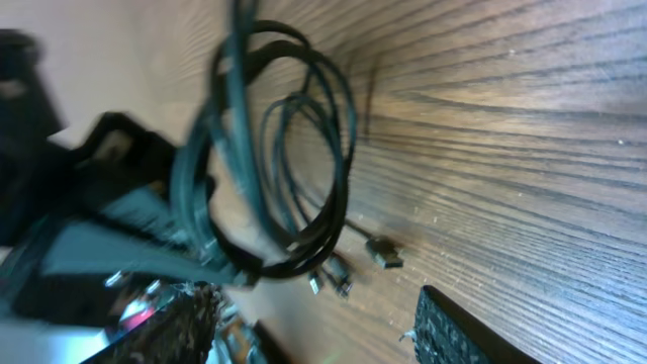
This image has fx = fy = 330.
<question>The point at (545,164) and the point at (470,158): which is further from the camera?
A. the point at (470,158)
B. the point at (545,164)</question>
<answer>A.</answer>
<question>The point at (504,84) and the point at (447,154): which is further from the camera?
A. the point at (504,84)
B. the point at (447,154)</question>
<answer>B.</answer>
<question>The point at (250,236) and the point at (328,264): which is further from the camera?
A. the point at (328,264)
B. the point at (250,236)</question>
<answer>B.</answer>
